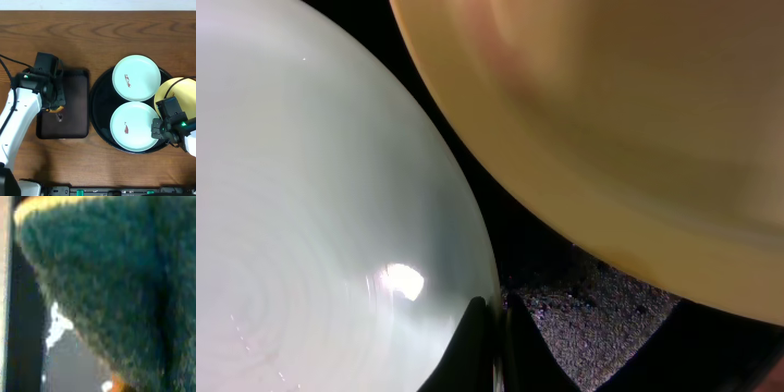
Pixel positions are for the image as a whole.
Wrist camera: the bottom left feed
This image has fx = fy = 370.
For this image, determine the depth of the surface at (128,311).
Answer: 7.9 cm.
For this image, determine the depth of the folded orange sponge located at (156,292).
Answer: 7.9 cm.
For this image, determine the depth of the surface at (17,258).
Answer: 17.2 cm.
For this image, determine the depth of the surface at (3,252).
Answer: 21.4 cm.
